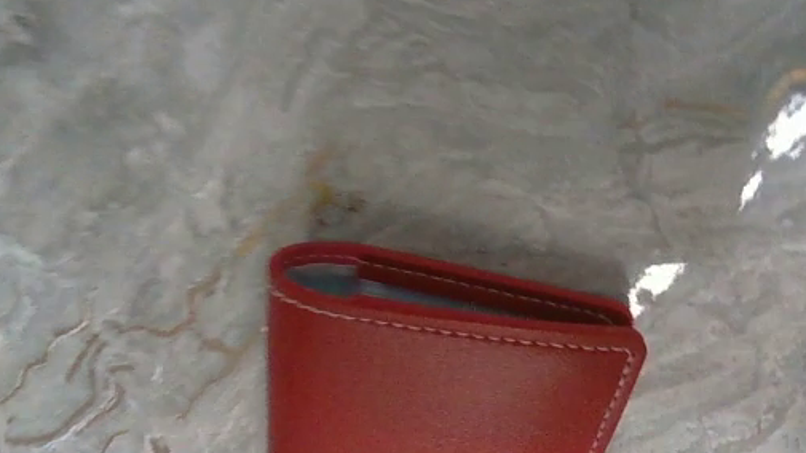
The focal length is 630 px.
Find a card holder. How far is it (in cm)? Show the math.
Position in the image: (449, 452)
Edges: (268, 421), (605, 452)
Apparent size = sqrt((605 - 268)**2 + (452 - 421)**2) = 338 px
Real size ~ 7.3 cm
Distance = focal length * real size / apparent size = 630 * 7.3 / 338 = 13.6 cm
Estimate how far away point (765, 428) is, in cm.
14.2
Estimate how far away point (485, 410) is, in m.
0.125
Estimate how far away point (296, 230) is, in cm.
13.2
